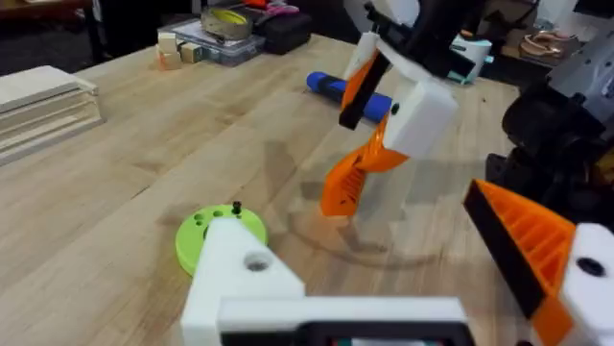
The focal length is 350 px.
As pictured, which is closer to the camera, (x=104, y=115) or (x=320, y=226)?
(x=320, y=226)

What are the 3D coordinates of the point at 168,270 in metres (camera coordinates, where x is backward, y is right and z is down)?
(-0.325, -0.126, 0.087)

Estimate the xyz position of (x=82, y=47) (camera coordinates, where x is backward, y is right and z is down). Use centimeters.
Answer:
(-274.6, -174.8, -101.2)

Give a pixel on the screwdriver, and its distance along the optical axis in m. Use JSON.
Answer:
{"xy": [328, 86], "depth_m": 0.631}

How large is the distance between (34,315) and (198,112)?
35.3 cm

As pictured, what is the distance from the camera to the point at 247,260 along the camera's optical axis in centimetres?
16.1

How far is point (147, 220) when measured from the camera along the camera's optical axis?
36.9cm

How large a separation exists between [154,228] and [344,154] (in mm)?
278

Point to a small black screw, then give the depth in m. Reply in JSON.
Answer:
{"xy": [236, 206], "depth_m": 0.363}

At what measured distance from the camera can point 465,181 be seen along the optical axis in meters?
0.499

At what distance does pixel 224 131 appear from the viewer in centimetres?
52.3

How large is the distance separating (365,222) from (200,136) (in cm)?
26.5

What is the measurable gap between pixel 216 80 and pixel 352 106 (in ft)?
1.202

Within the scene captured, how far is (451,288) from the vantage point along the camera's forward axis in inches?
13.73

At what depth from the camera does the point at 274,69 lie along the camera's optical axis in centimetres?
73.4

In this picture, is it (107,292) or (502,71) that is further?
(502,71)

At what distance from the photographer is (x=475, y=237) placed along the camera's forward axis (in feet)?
1.346

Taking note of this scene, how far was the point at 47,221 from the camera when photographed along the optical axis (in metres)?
0.352

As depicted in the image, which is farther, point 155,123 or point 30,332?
point 155,123
